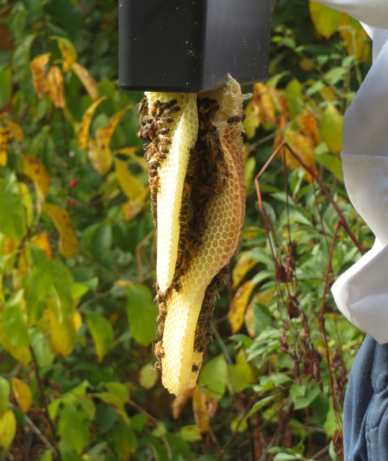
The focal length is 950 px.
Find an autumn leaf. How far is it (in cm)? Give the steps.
Pixel: (102, 145)
Edges: (95, 170), (120, 110)
Size in pixels = sqrt((120 - 95)^2 + (170 - 110)^2) = 65 px
Physical size: about 6.3 cm
Distance from the camera = focal length * physical size / size in pixels = 950 * 6.3 / 65 = 92.1 cm
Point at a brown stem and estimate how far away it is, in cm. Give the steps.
Pixel: (44, 401)
Edges: (30, 346), (59, 460)
Size in pixels = sqrt((59 - 30)^2 + (460 - 346)^2) = 118 px
Physical size: about 11.1 cm
Distance from the camera = focal length * physical size / size in pixels = 950 * 11.1 / 118 = 89.4 cm
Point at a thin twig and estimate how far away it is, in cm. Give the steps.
Pixel: (35, 430)
Edges: (10, 403), (54, 450)
Size in pixels = sqrt((54 - 10)^2 + (450 - 403)^2) = 64 px
Physical size: about 6.5 cm
Distance from the camera = focal length * physical size / size in pixels = 950 * 6.5 / 64 = 96.5 cm
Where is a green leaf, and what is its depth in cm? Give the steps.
Pixel: (141, 313)
Edges: (136, 283), (146, 345)
Size in pixels = sqrt((146 - 136)^2 + (345 - 283)^2) = 63 px
Physical size: about 5.3 cm
Distance from the camera = focal length * physical size / size in pixels = 950 * 5.3 / 63 = 79.9 cm
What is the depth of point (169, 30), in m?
0.49
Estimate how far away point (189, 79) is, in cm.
49.2
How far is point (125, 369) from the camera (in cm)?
121.1
